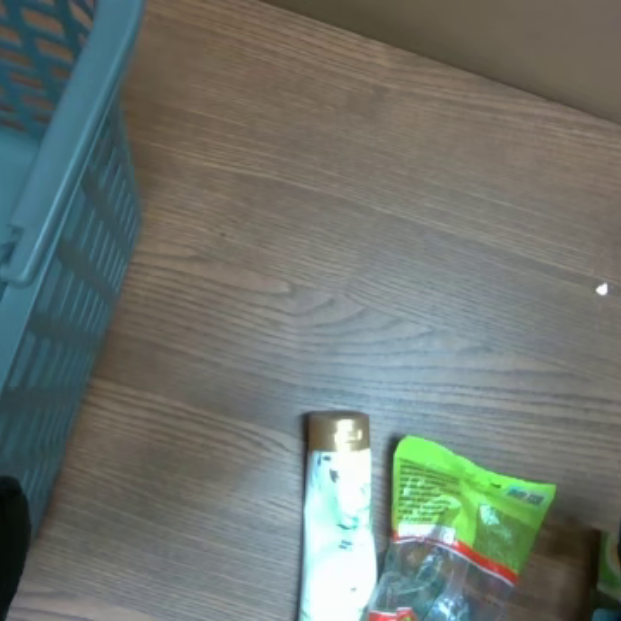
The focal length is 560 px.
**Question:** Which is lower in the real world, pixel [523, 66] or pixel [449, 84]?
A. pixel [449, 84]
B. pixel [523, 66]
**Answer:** A

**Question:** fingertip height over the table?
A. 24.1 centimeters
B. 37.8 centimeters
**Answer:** B

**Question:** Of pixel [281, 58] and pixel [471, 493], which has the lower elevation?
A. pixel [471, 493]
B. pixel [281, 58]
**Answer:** B

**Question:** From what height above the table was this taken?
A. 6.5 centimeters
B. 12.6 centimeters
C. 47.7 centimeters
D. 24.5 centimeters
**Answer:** C

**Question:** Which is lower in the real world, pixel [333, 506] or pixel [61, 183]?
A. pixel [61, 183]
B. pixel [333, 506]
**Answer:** B

